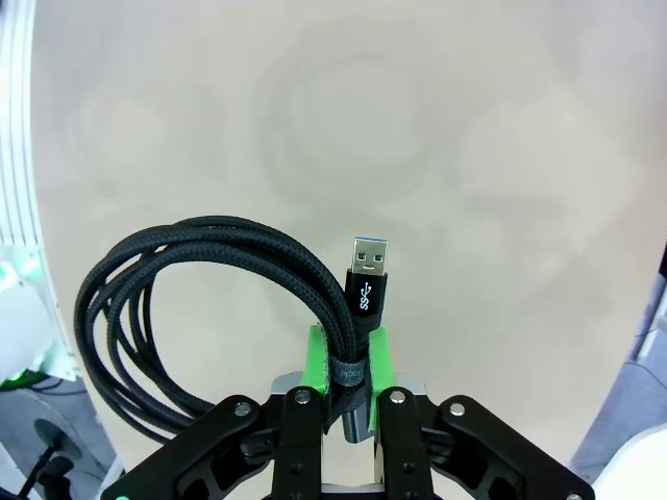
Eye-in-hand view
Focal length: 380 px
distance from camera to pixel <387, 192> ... 262 mm
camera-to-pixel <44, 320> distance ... 456 mm
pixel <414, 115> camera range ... 241 mm
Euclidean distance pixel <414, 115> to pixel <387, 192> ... 57 mm
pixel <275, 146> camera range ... 250 mm
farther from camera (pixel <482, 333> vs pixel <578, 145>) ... pixel <482, 333>
